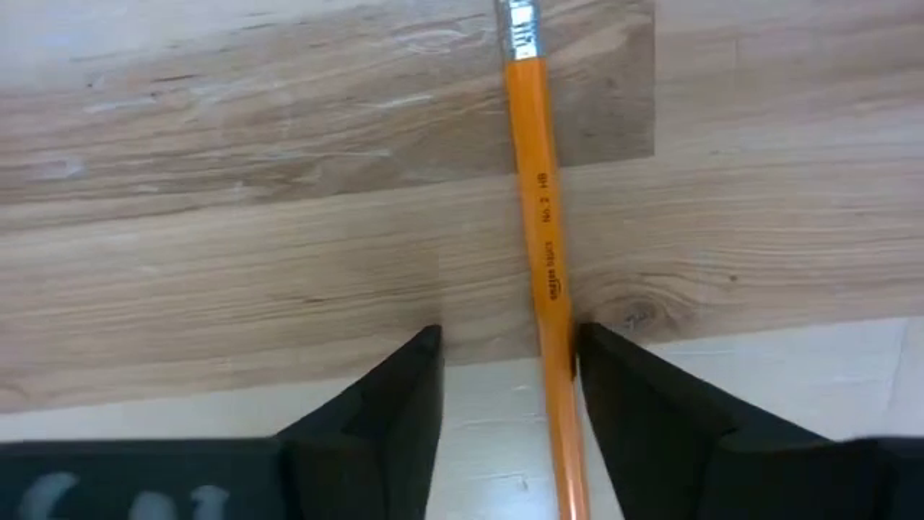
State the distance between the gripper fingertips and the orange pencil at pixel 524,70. That's about 0.060 metres.
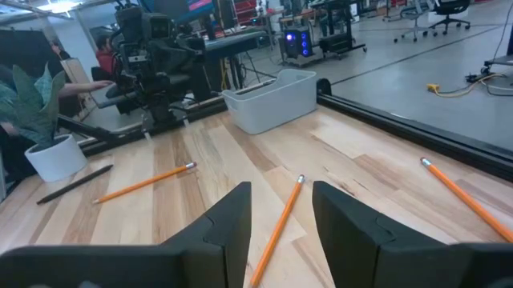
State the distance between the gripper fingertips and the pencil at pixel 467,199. That's about 0.274 metres.
